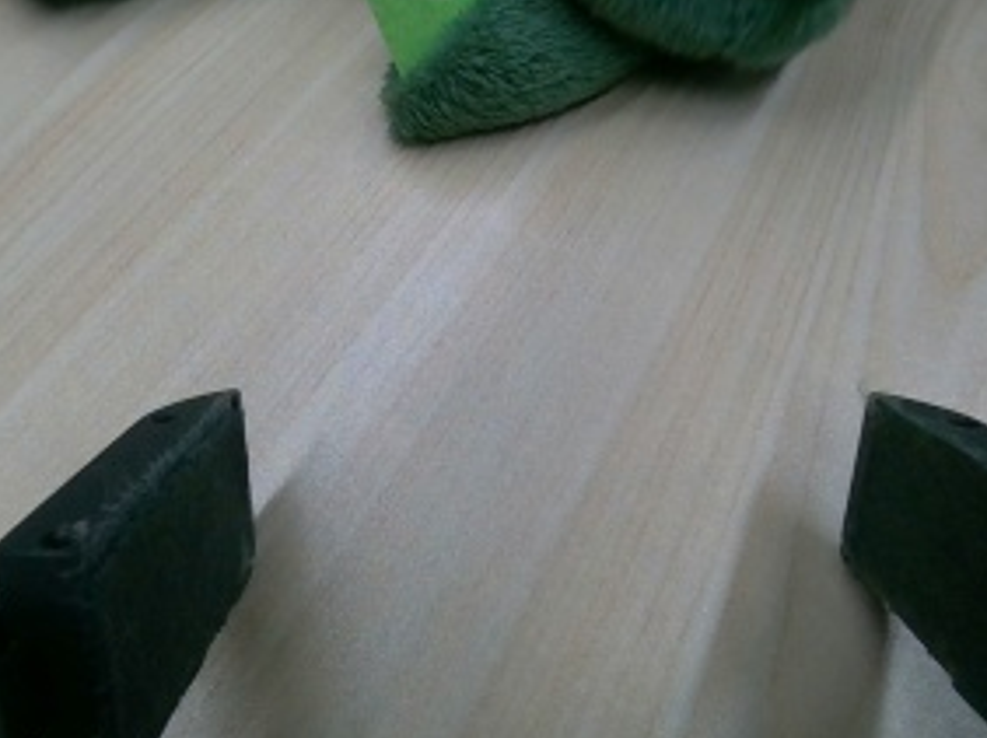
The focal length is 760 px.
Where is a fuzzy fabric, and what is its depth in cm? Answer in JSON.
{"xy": [523, 61], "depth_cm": 13.1}
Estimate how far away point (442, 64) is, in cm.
12.9
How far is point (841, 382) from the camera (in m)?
0.116
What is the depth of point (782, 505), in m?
0.107
